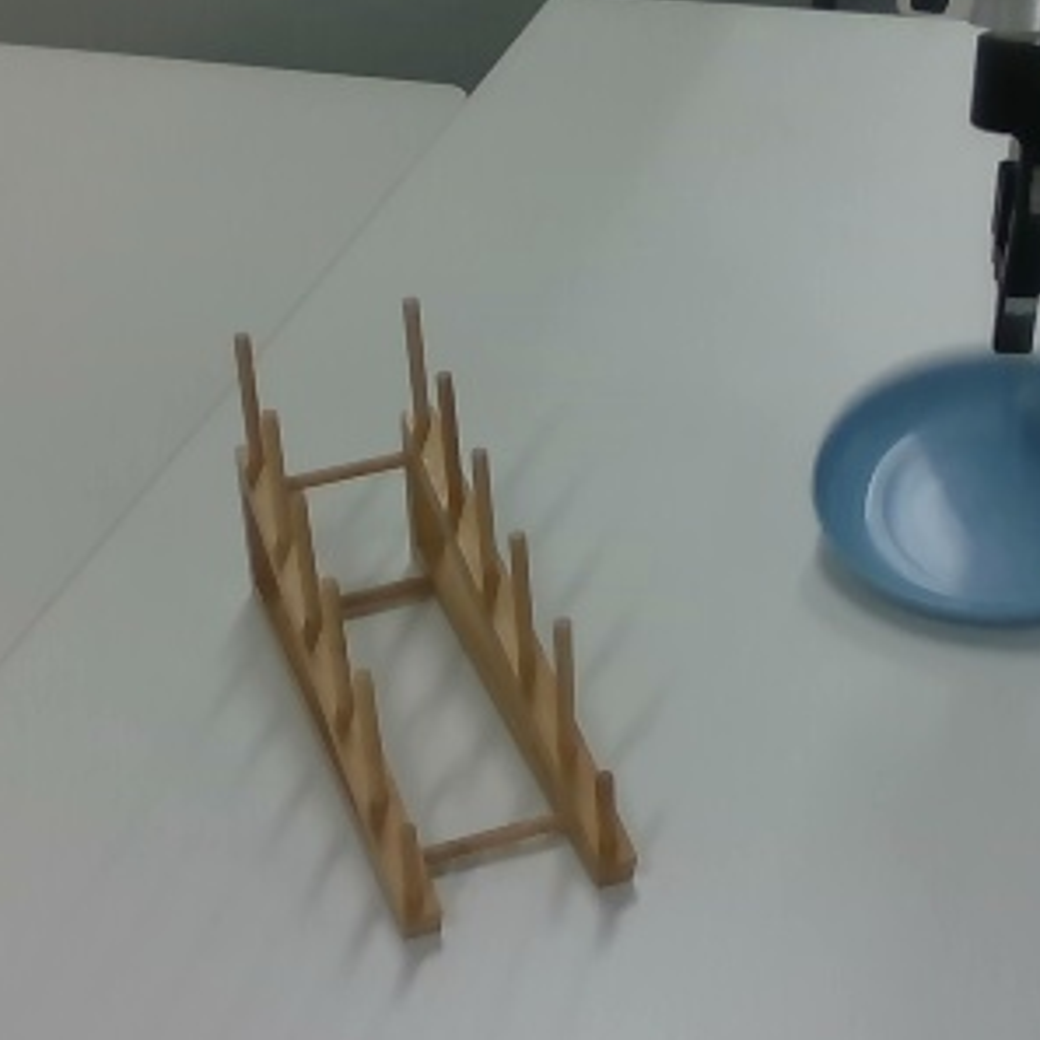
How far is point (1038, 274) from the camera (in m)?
1.196
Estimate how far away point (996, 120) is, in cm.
118.1
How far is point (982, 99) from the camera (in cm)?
118.9
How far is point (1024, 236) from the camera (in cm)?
117.1
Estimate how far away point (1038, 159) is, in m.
1.174
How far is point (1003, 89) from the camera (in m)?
1.173
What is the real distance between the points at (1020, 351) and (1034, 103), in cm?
14.7
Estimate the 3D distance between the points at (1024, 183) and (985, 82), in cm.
6.1
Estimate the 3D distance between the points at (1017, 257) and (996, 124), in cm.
7.4
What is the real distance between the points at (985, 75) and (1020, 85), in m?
0.024
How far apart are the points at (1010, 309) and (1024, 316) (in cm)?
0.9
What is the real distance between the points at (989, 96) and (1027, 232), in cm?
8.1
